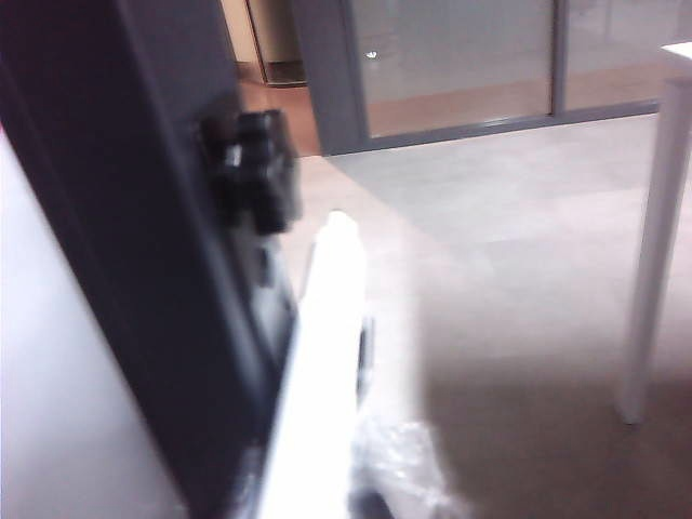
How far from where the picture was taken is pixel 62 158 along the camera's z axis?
3.11 inches

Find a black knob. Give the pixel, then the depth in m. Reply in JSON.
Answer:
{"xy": [258, 168], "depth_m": 0.085}

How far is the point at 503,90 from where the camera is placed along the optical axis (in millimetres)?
2515

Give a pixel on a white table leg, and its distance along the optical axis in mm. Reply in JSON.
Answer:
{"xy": [649, 248], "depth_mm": 914}

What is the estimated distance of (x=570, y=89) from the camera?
2528 millimetres

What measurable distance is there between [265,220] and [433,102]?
261.2 cm

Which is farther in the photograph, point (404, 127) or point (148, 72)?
point (404, 127)

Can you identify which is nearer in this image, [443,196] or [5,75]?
[5,75]

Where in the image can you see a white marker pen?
(325,346)

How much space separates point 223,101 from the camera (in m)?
0.09

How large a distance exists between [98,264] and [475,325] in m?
1.39

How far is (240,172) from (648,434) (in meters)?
1.21

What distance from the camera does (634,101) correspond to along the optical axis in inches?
100.30

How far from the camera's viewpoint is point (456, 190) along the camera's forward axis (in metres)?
2.16

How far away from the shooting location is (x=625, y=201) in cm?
185.4

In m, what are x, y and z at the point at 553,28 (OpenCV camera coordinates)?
(0.965, -1.102, 2.375)

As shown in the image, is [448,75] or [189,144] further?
[448,75]

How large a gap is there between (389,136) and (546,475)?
1.96 metres

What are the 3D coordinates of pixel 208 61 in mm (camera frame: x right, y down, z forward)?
(-24, -33, 84)

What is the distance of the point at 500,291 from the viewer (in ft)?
4.99
